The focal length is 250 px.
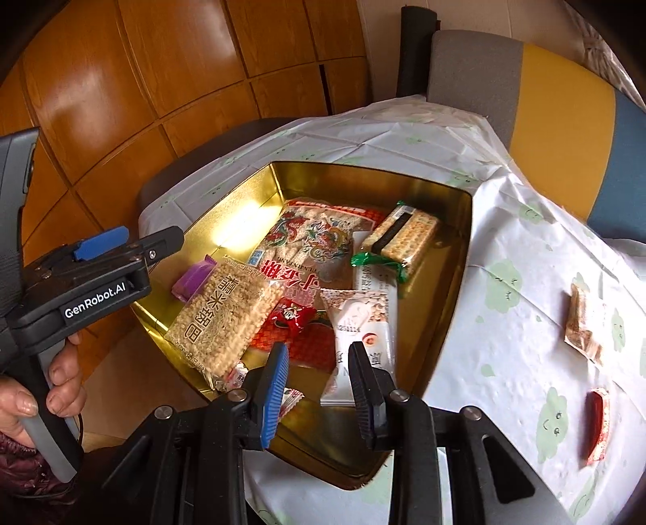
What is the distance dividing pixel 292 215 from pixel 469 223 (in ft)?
0.639

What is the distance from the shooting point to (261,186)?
1.091 ft

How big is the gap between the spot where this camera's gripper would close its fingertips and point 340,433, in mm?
78

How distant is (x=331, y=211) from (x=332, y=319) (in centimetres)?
16.1

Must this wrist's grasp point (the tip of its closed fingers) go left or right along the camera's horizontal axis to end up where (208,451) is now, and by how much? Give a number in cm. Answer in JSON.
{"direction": "left", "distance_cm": 3.0}

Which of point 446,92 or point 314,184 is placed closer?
point 314,184

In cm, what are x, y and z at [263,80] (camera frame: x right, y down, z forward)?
(-22.1, -82.6, 75.2)

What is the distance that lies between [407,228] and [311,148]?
1.122 feet

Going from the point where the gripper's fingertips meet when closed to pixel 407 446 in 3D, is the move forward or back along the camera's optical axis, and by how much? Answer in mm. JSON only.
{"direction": "back", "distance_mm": 76}

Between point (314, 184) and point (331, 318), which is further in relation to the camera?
point (314, 184)

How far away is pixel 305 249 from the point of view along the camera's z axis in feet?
0.841

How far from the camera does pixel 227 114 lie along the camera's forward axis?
2.482 feet

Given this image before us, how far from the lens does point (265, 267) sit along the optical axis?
245 millimetres

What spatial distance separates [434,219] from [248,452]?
278 mm

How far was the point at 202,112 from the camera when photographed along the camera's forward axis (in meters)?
0.687

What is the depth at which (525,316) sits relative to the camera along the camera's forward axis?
0.175m

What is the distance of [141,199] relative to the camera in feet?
1.836

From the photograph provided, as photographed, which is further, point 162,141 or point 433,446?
point 162,141

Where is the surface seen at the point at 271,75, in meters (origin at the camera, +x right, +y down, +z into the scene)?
(-0.189, -0.863, 0.759)

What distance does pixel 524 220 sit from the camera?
23.8 centimetres

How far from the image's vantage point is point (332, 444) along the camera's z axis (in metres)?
0.149

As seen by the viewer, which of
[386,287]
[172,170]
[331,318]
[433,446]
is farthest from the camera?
[172,170]

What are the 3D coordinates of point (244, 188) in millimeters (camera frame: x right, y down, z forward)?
(-98, -126, 307)

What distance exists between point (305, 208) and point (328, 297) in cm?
15.1

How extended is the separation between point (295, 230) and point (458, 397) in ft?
0.740

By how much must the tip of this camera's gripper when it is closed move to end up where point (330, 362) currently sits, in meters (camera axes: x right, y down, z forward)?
(0.009, 0.024, 0.050)

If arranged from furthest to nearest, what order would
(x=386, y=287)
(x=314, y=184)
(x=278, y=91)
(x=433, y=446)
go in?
(x=278, y=91)
(x=314, y=184)
(x=386, y=287)
(x=433, y=446)
